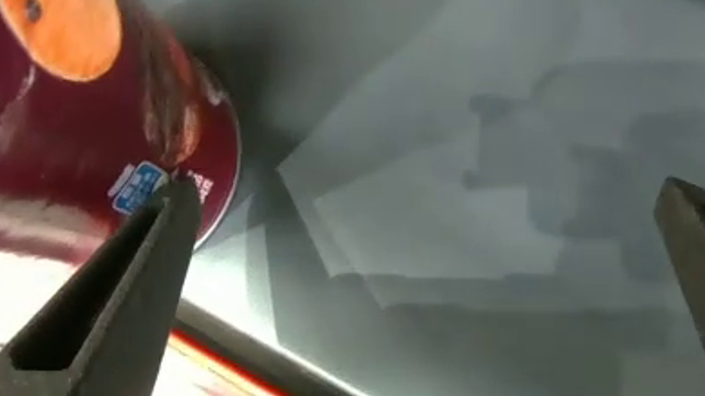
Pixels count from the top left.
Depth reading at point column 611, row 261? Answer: About 151 mm.
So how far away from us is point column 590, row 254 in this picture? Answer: About 152 mm.
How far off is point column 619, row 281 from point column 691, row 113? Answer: About 50 mm.
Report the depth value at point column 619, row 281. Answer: About 150 mm.
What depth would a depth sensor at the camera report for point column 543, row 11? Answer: About 167 mm.
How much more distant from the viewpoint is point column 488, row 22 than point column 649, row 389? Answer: About 23 mm.
